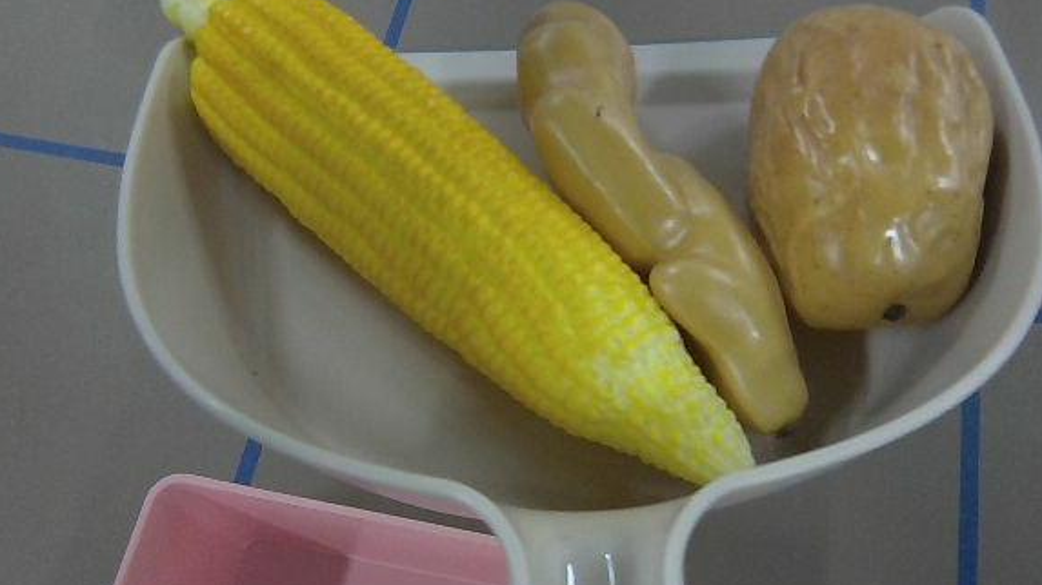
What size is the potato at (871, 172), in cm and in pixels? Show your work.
Actual size ~ 6.9 cm
Opposite edges: (871, 6), (871, 326)
Size in pixels = 326 - 6 = 320 px
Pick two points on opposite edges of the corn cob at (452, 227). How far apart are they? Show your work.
Actual size ~ 4.2 cm
Opposite edges: (390, 298), (515, 156)
Size in pixels = sqrt((515 - 390)**2 + (298 - 156)**2) = 189 px
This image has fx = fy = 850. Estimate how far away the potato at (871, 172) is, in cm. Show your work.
Depth = focal length * actual size / size in pixels = 850 * 6.9 / 320 = 18.3 cm
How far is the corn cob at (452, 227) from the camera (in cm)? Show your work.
Depth = focal length * actual size / size in pixels = 850 * 4.2 / 189 = 18.9 cm
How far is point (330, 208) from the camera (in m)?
0.193
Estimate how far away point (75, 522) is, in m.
0.484
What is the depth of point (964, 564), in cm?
45.6
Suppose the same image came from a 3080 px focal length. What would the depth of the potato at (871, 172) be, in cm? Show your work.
Depth = focal length * actual size / size in pixels = 3080 * 6.9 / 320 = 66.4 cm
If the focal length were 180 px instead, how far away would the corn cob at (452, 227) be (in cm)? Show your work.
Depth = focal length * actual size / size in pixels = 180 * 4.2 / 189 = 4.0 cm
